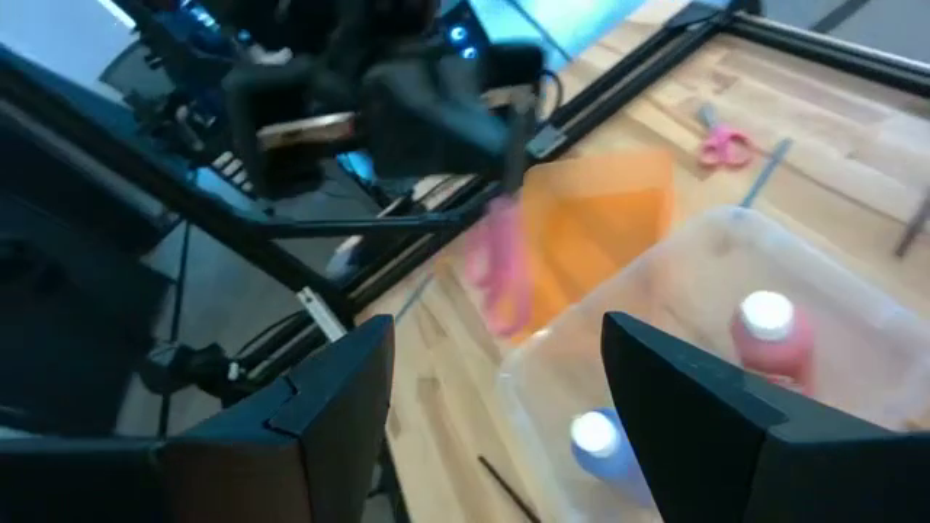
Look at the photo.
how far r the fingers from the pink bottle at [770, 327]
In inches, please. 10.9 in
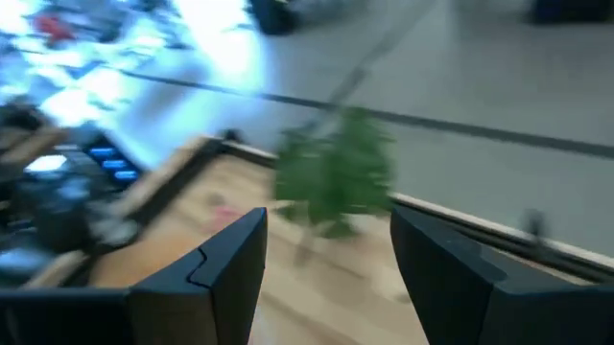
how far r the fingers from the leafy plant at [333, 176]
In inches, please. 10.7 in
